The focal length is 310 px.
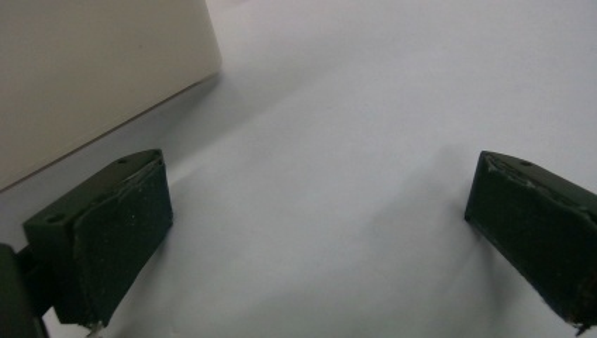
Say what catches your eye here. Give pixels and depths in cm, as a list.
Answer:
- empty white box [90, 64]: 8.1 cm

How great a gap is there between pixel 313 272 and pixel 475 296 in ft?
0.16

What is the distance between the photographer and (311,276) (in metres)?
0.09

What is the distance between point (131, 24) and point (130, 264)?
61 millimetres

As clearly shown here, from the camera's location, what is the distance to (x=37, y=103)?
0.08 meters

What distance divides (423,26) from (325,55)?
4.6cm

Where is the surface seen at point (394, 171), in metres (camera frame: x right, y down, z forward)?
(0.033, 0.001, 0.104)

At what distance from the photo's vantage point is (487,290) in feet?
0.29

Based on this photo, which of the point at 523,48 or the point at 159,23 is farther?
the point at 523,48

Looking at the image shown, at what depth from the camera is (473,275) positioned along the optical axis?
0.09m

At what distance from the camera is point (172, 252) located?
9.1 cm

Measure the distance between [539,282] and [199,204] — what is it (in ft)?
0.29

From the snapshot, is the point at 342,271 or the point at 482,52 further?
the point at 482,52

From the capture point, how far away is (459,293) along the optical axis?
3.50 inches

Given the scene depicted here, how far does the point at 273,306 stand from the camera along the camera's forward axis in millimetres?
86

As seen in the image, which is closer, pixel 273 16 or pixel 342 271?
pixel 342 271

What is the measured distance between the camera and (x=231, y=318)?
8.4cm

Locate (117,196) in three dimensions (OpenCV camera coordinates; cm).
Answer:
(-3.7, 0.6, 6.3)
